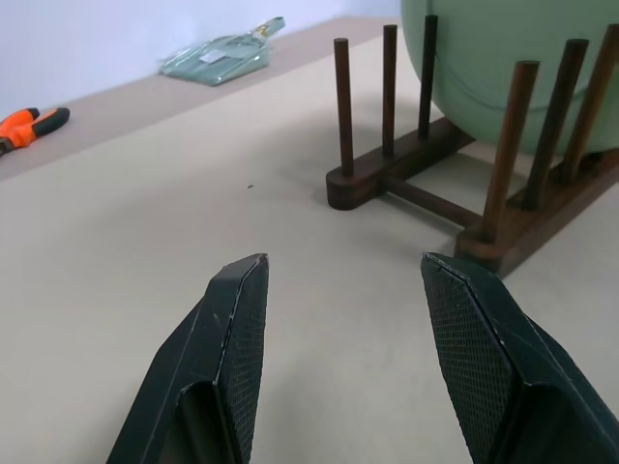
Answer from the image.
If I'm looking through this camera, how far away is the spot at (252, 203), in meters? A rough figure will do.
0.25 m.
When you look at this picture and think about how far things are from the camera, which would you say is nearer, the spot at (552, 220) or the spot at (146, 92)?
The spot at (552, 220).
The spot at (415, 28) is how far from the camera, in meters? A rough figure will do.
0.24 m.
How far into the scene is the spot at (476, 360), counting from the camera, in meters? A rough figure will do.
0.07 m.
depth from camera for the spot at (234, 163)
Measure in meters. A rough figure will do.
0.30 m.
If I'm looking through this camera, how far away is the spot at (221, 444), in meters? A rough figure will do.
0.06 m.
